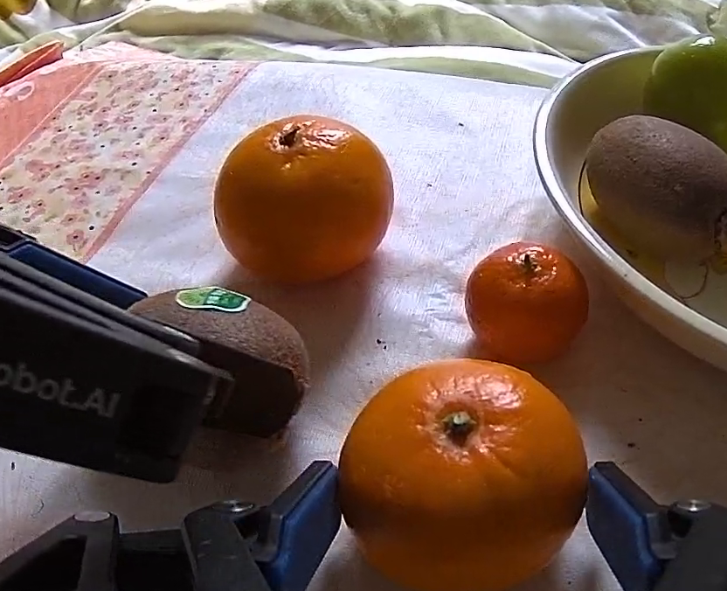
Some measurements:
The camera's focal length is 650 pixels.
point column 77, row 99 distance to camera	14 inches.
measured depth of point column 91, row 3	36 inches.
farther one between point column 160, row 549 and point column 250, row 24	Point column 250, row 24.
farther from viewpoint point column 512, row 538 vs point column 280, row 230	Point column 280, row 230.
point column 700, row 443 camera range	7 inches.
estimated 3D distance, point column 160, row 549 to point column 280, row 230	5 inches.
